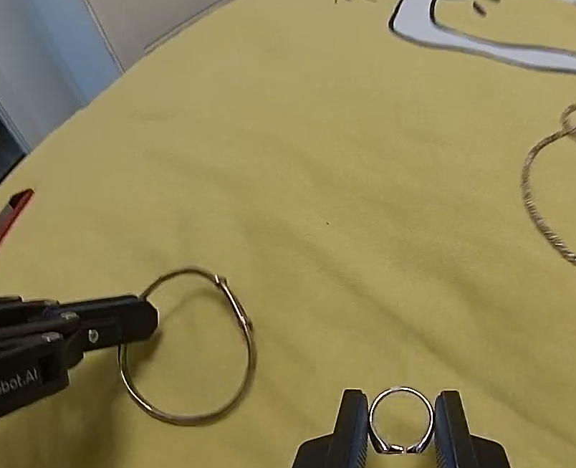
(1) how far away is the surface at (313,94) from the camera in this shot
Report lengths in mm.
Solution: 306 millimeters.
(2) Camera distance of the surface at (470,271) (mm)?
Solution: 162 millimeters.
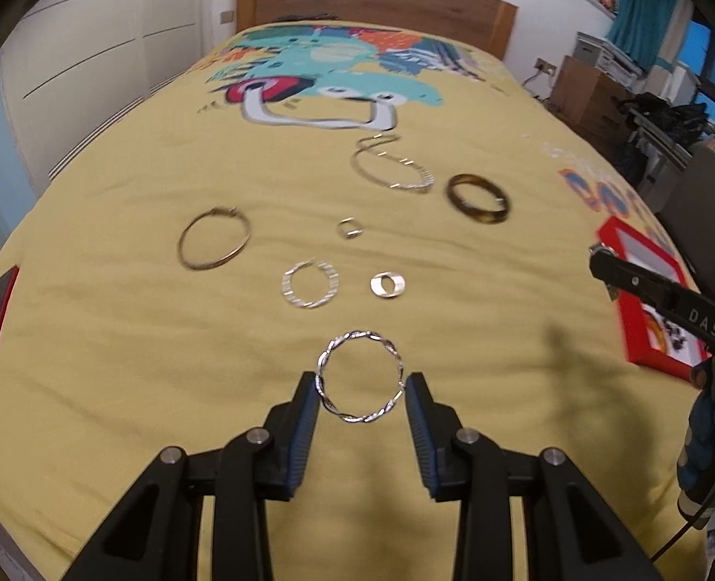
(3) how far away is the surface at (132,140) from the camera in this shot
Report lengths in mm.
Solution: 381 millimeters.
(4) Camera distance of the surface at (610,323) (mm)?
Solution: 225 millimeters.
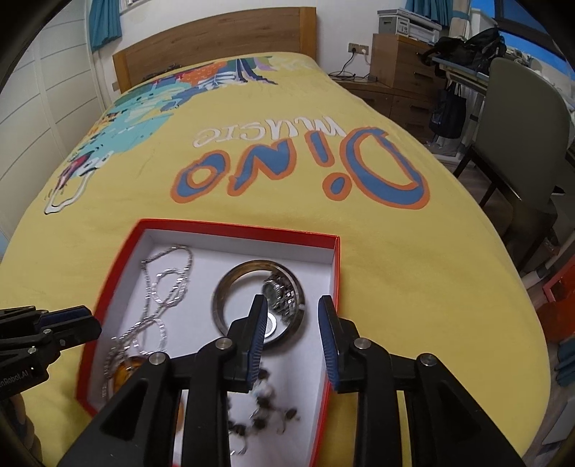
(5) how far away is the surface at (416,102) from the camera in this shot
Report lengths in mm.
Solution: 1171 millimeters.
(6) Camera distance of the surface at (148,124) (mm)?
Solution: 518 millimeters.
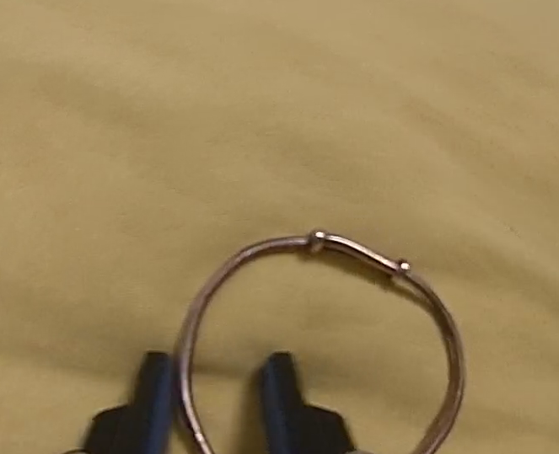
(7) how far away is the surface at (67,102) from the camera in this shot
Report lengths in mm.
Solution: 131 millimeters.
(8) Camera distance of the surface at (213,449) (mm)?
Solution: 104 millimeters.
